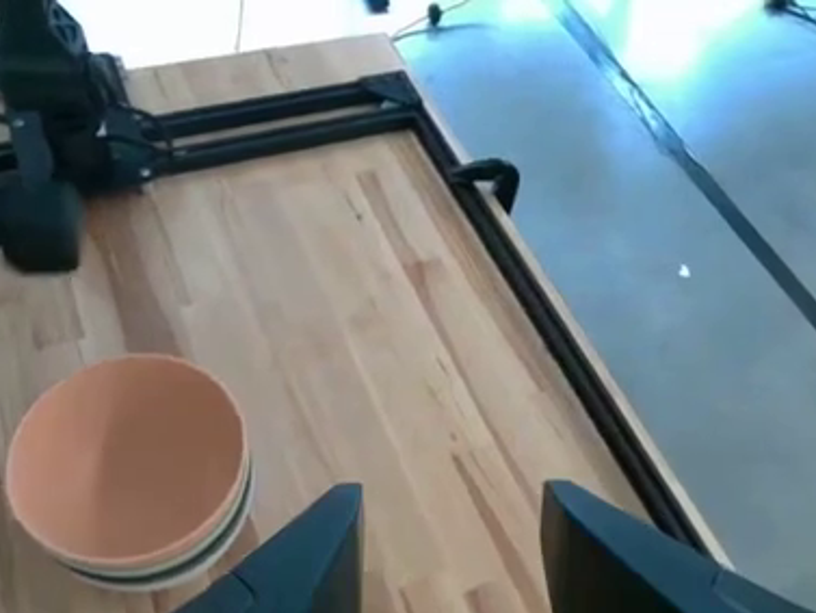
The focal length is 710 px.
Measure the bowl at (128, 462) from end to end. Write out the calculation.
Actual size ~ 15.3 cm
Edges: (5, 472), (252, 472)
Apparent size = 252 - 5 = 247 px
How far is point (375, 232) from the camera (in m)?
0.750
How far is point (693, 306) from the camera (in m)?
1.901
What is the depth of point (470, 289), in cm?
72.6
